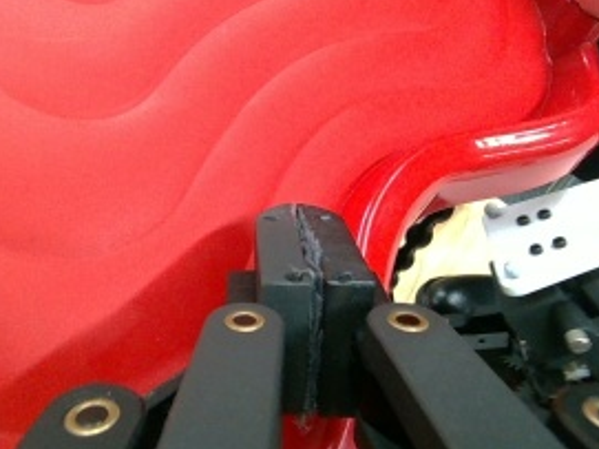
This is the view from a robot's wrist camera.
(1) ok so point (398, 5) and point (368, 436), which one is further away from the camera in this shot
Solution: point (398, 5)
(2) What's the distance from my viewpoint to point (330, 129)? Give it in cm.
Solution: around 15.2 cm
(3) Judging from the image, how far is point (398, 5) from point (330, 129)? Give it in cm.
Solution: around 5.8 cm
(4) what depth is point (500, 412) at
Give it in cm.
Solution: around 5.8 cm
